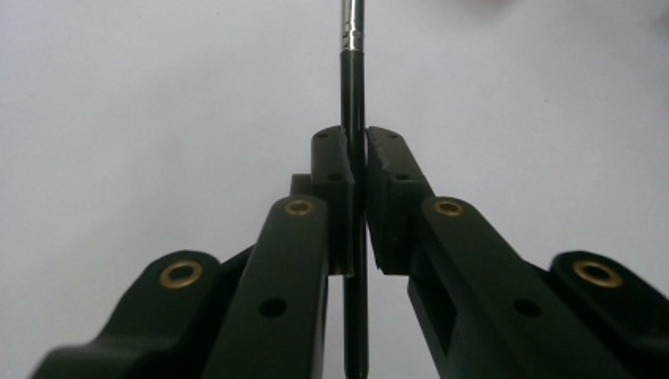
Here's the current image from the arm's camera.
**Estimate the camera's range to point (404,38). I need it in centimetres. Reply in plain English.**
That's 24.8 centimetres.

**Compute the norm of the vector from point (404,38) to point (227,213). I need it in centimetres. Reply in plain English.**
My estimate is 17.5 centimetres.

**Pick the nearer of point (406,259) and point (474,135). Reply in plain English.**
Point (406,259) is nearer.

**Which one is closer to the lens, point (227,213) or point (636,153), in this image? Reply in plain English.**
Point (227,213) is the nearer one.

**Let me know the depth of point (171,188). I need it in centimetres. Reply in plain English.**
Roughly 19.2 centimetres.

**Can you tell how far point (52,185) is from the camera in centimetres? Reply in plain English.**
The camera is 18.4 centimetres from point (52,185).

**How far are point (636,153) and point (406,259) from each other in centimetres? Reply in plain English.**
It's about 25.3 centimetres.

